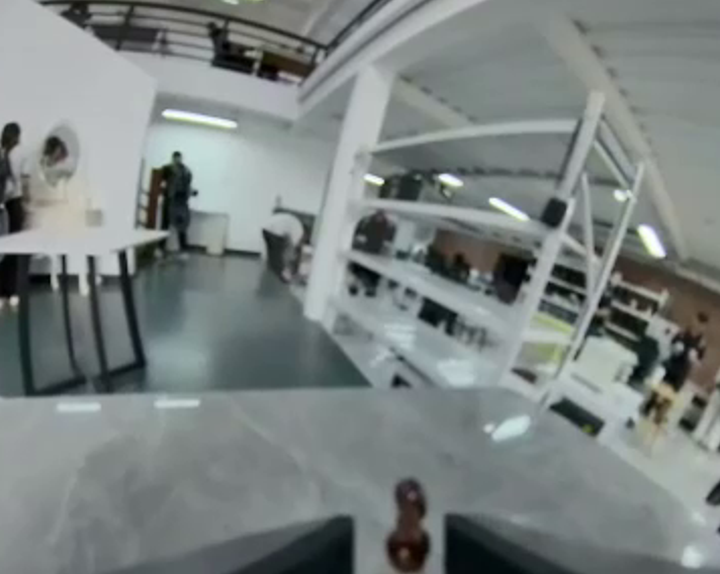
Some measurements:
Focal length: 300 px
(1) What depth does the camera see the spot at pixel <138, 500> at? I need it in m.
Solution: Roughly 0.16 metres
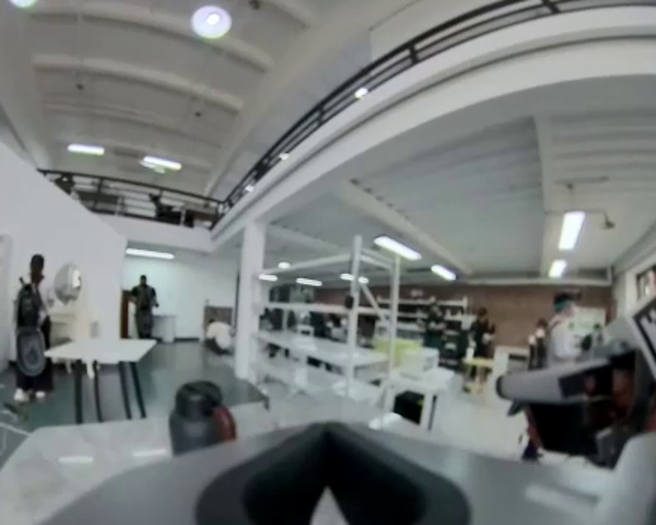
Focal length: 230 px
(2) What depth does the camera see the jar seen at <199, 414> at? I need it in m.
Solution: Roughly 0.32 metres
